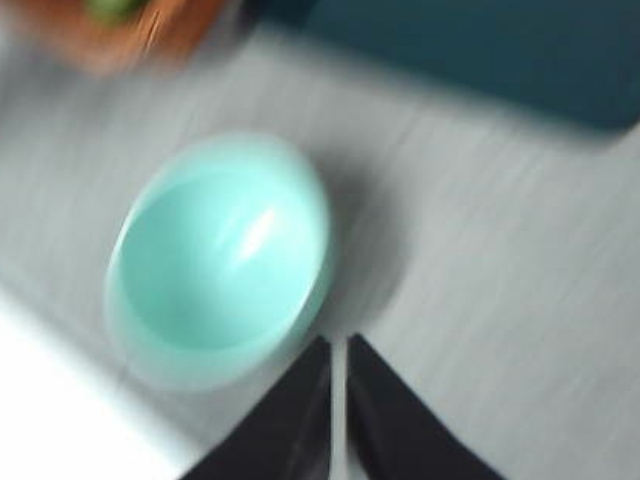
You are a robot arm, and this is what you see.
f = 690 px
**Question:** Checking: how far is the teal bowl at <223, 260> from my camera right now in cm? Roughly is fine. Say it as you would aloud.
**Answer:** Forty centimetres

**Question:** What's the as-the-crow-flies distance from point <466, 263> to the teal bowl at <223, 260> in cm? Roughly is fine. Say it as you would aloud.
**Answer:** Fourteen centimetres

**Question:** From the camera, how far is point <50, 453> in cm? Roughly is fine. Say it as you would aloud.
**Answer:** Forty-one centimetres

**Question:** Could you estimate how far point <577, 143> is from the camera in cm? Roughly is fine. Say it as you would aloud.
**Answer:** Thirty-five centimetres

**Question:** Quick one: how much further out is point <137, 382> than point <454, 288> in cm? Roughly is fine. Say it as you would aloud.
**Answer:** Six centimetres

**Question:** please estimate depth for point <57, 73>
I need it in cm. Roughly is fine. Say it as you would aloud.
**Answer:** Fifty-two centimetres

**Question:** How far away does point <11, 476> sit from the point where this was shot in cm? Roughly is fine. Say it as you would aloud.
**Answer:** Forty-two centimetres

**Question:** what's the real distance point <137, 382> to point <454, 288>
I need it in cm. Roughly is fine. Say it as you would aloud.
**Answer:** Nineteen centimetres

